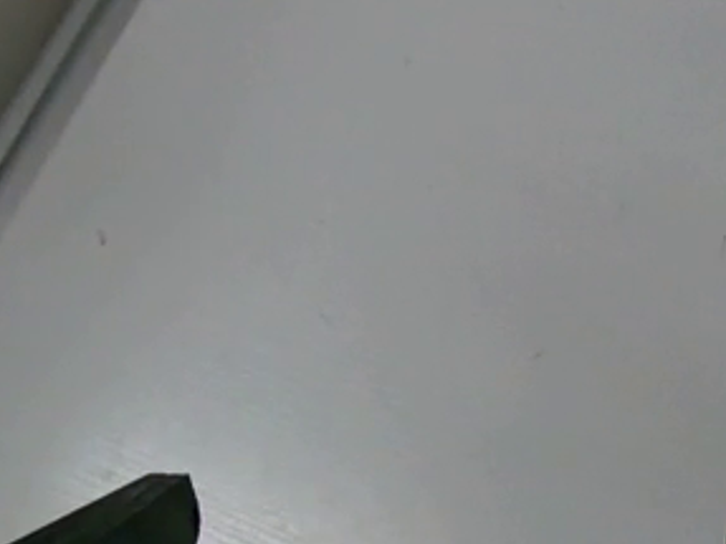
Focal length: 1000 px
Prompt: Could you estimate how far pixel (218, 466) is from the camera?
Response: Its depth is about 0.513 m.

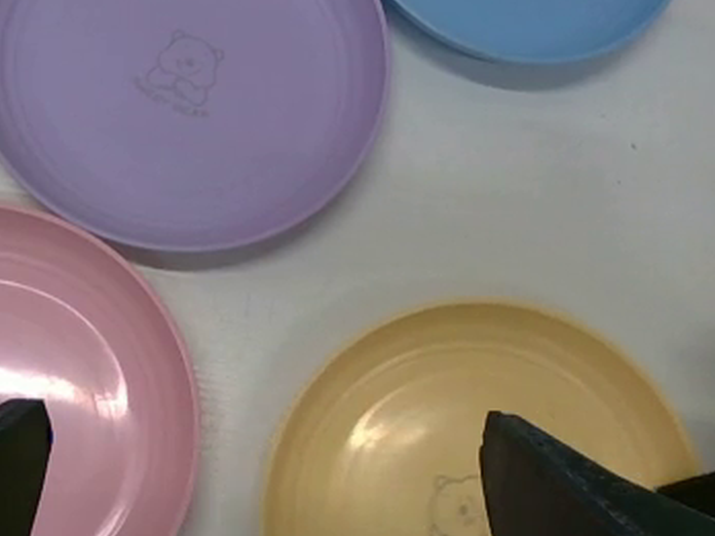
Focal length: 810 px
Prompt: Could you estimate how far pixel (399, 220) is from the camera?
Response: Its depth is about 0.408 m.

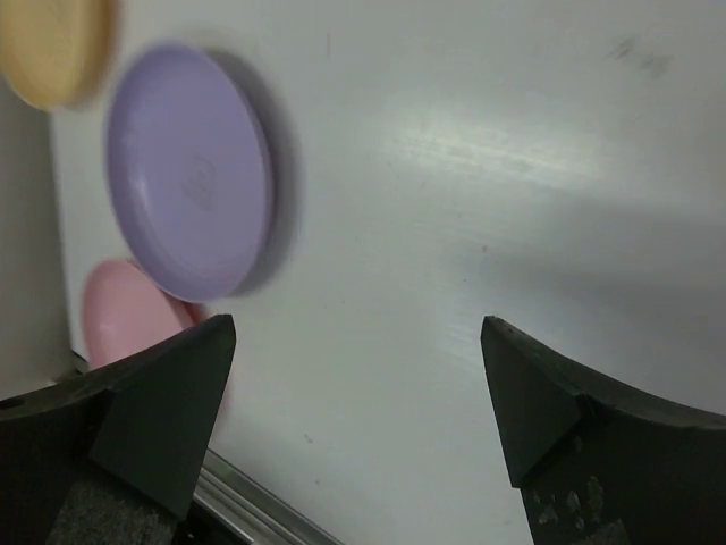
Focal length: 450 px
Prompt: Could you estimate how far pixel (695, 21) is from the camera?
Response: Its depth is about 0.184 m.

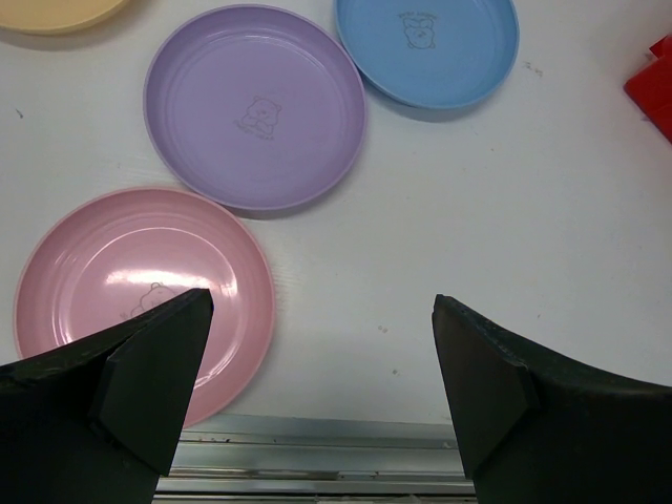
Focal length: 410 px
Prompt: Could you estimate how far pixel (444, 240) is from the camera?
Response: Its depth is about 0.407 m.

